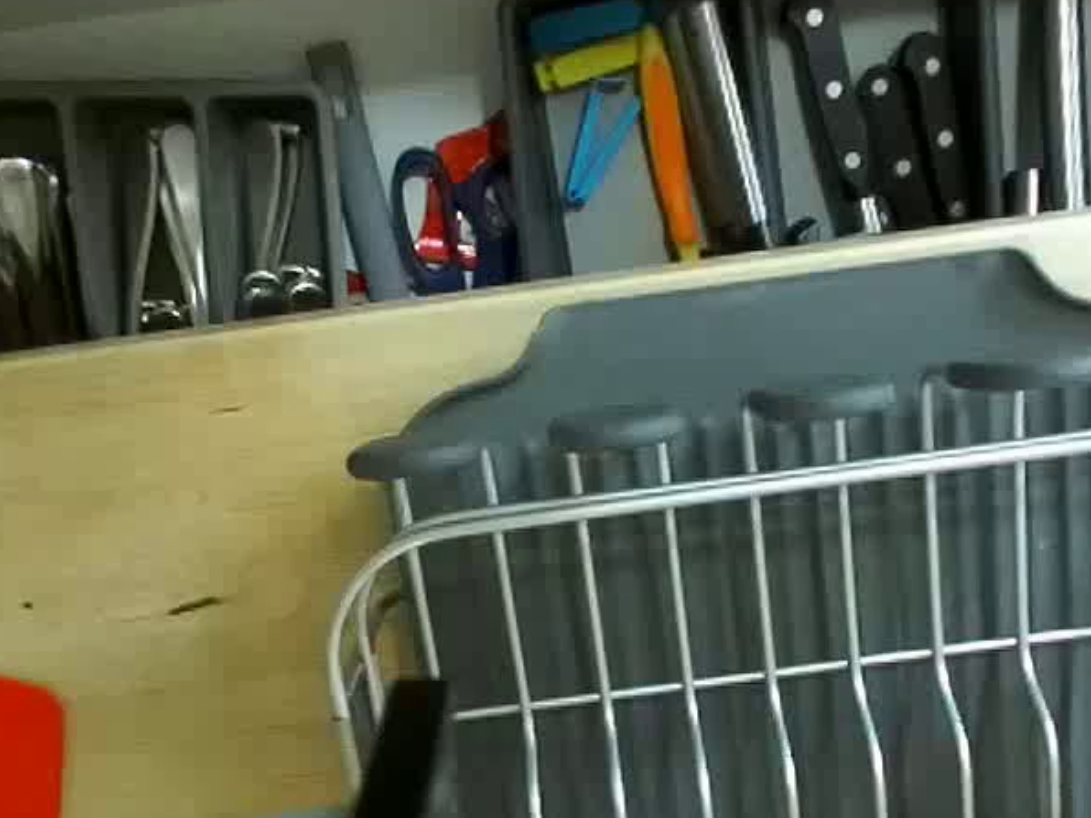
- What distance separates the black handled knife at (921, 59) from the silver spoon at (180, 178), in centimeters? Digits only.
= 36
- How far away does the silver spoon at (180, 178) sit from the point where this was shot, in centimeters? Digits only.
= 65
